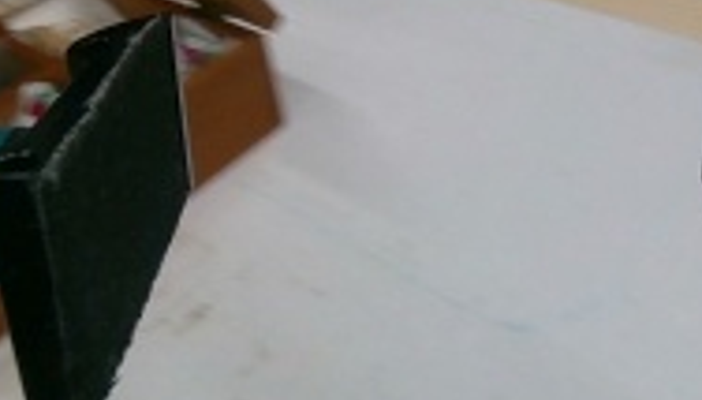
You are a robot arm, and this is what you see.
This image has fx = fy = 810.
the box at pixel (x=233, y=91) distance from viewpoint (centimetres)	35.5
